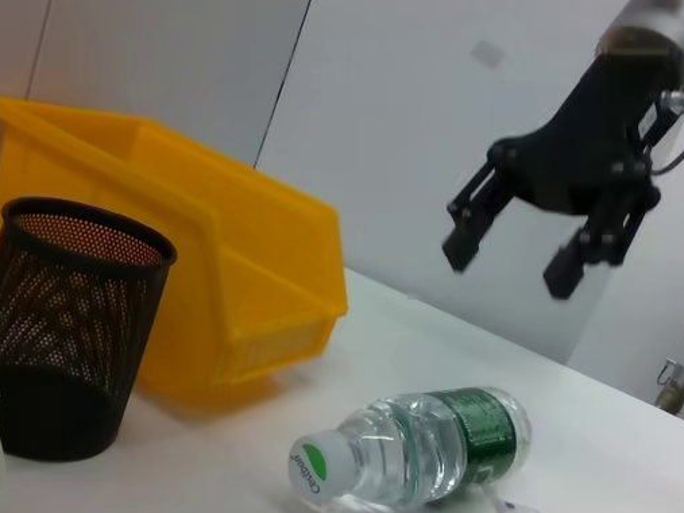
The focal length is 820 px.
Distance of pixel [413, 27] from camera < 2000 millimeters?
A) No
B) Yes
B
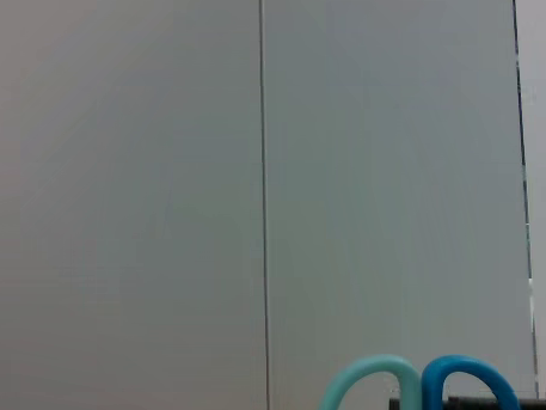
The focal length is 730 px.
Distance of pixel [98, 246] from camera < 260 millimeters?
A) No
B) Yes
A
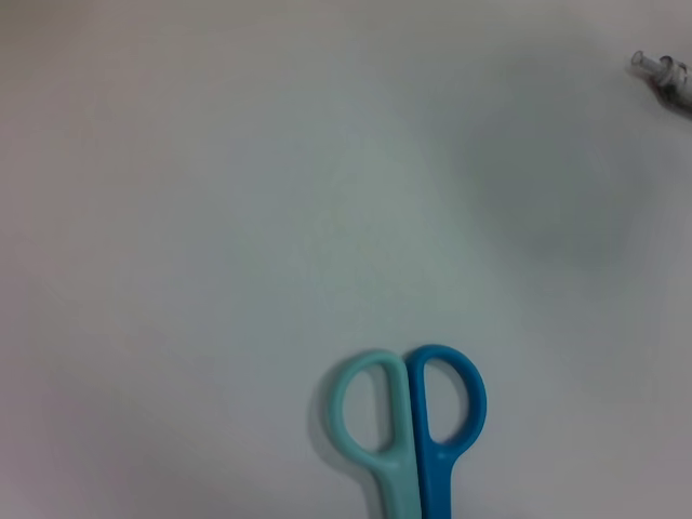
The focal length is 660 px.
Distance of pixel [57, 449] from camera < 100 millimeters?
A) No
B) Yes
A
